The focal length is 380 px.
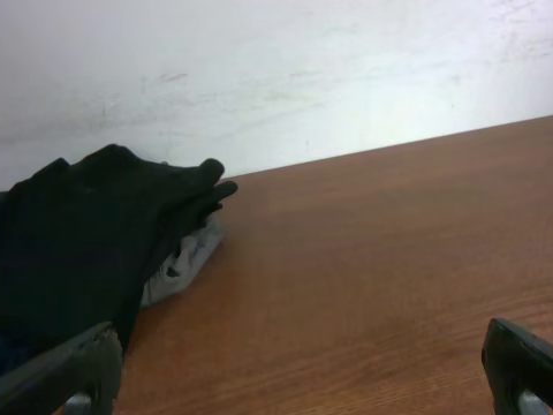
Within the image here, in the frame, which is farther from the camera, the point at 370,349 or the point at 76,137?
the point at 76,137

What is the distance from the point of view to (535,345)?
73 mm

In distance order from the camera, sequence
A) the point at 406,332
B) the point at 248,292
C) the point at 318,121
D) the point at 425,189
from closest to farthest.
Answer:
the point at 406,332, the point at 248,292, the point at 425,189, the point at 318,121

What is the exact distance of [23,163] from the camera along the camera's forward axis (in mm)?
585

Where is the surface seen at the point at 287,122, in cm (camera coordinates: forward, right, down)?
(60.8, 1.9, -13.7)

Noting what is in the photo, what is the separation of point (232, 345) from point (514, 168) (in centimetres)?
45.3

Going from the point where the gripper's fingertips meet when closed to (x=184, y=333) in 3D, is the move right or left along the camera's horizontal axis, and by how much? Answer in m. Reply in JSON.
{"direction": "left", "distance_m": 0.088}

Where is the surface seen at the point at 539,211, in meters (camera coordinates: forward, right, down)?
(0.410, 0.307, 0.005)

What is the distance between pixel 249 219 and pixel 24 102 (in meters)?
0.36

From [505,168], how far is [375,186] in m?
0.19

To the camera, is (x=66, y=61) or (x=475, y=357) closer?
(x=475, y=357)

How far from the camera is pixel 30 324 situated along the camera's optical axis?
336 millimetres

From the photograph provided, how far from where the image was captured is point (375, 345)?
0.970 ft

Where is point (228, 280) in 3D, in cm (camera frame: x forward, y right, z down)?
(40.1, -5.0, 7.7)

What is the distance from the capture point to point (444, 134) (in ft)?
2.15

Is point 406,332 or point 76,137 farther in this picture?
point 76,137

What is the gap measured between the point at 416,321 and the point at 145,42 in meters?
0.49

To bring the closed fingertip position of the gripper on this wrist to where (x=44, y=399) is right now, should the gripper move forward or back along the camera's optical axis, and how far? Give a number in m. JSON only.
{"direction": "back", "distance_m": 0.023}

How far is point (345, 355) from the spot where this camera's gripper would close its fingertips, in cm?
22.0

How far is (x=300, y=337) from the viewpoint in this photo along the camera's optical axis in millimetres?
317

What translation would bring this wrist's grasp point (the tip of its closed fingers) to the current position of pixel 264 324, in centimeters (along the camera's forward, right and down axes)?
(24.2, -1.7, 7.1)

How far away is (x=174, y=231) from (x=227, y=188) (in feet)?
0.34

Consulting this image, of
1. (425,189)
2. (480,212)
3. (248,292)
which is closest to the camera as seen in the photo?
(248,292)

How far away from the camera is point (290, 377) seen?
0.28m

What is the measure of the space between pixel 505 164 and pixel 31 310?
0.60 metres

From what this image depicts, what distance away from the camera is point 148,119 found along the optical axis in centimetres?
57.8

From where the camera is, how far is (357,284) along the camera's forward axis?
1.184 ft
